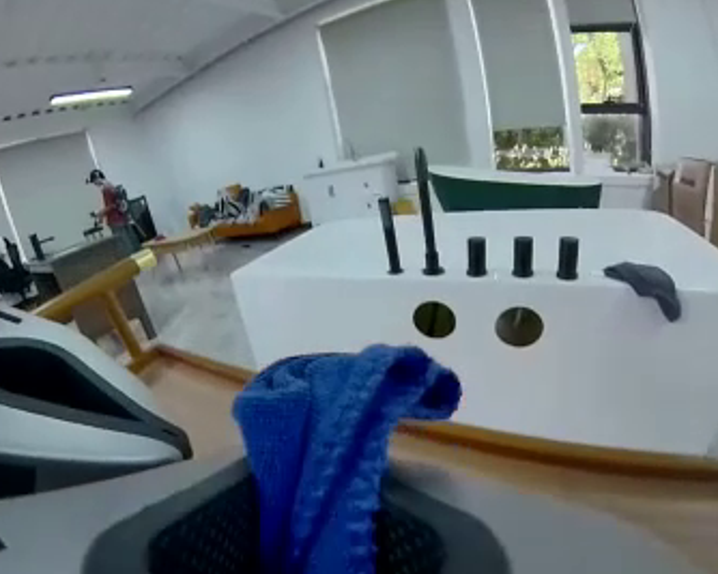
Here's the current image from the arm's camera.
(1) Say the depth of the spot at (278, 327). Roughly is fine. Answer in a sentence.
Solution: The spot at (278, 327) sits about 108 centimeters away.
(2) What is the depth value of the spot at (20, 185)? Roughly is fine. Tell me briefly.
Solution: 319 centimeters or so.
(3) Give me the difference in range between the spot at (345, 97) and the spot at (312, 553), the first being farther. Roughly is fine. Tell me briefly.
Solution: Estimated 360 centimeters.
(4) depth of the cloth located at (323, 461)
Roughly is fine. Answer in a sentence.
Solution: It's about 7 centimeters away.
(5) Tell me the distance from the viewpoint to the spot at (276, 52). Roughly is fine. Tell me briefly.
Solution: Maybe 353 centimeters.
